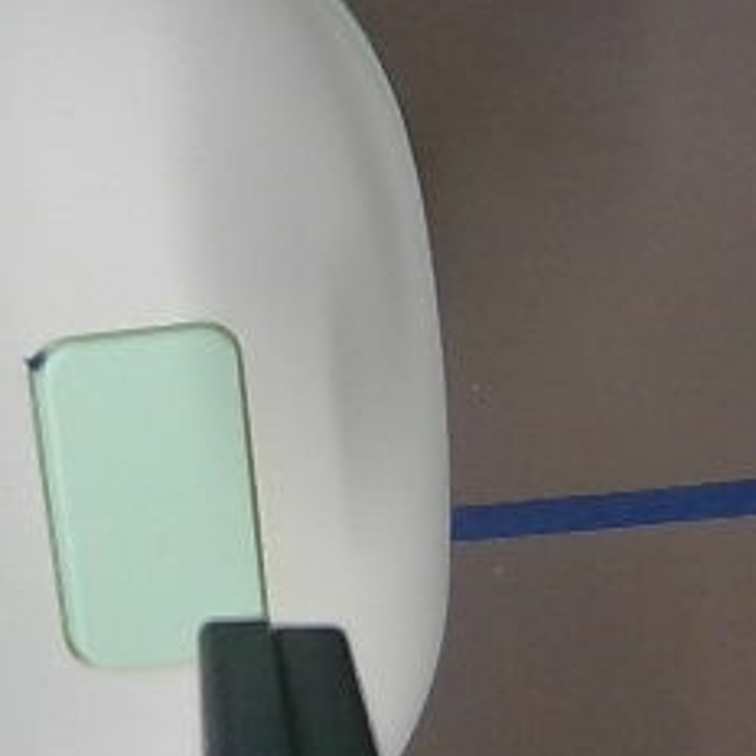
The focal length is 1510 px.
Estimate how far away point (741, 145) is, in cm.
36.2
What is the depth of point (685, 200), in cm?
36.5
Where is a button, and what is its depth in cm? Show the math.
Pixel: (141, 408)
Endpoints: (49, 509), (253, 485)
Apparent size = sqrt((253 - 49)^2 + (509 - 485)^2) = 205 px
Real size: about 2.5 cm
Distance = focal length * real size / apparent size = 1510 * 2.5 / 205 = 18.4 cm
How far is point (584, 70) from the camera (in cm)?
35.8
